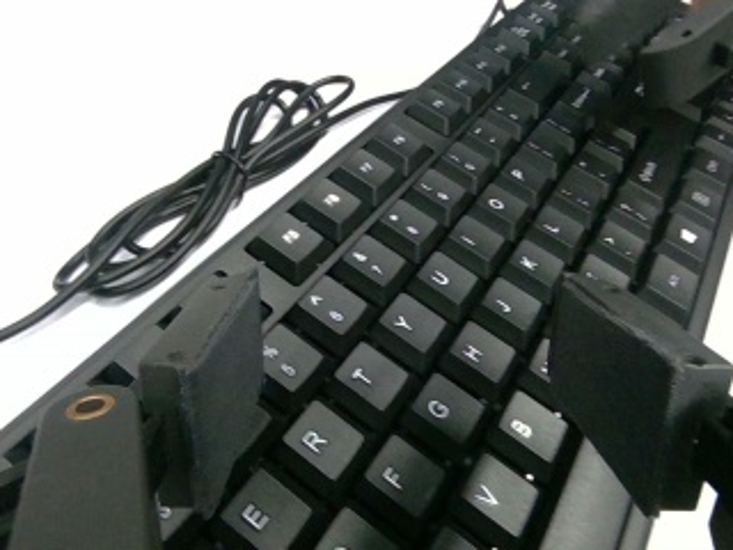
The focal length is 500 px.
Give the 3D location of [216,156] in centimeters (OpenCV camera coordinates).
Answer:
(-5.1, -4.0, 17.0)

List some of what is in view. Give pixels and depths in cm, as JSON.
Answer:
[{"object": "loose coil", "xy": [211, 184], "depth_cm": 15.9}]

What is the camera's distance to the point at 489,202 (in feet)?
0.53

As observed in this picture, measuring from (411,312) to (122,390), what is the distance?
3.18 inches

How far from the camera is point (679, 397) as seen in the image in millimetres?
65

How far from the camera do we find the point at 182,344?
6.8cm

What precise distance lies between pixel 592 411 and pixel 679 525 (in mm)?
65

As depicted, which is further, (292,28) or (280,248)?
(292,28)

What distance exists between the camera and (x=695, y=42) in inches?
5.65

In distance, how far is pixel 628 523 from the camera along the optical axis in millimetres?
115

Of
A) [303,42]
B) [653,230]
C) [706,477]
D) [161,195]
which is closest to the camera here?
[706,477]

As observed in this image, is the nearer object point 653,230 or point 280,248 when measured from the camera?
point 280,248

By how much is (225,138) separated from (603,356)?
0.466 ft

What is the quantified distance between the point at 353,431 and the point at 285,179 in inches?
4.08

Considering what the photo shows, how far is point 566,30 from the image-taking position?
0.780 feet

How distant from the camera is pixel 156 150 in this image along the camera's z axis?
0.596 ft

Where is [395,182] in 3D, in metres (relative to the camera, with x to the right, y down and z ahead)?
(0.009, -0.030, 0.162)

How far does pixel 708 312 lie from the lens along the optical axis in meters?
0.16
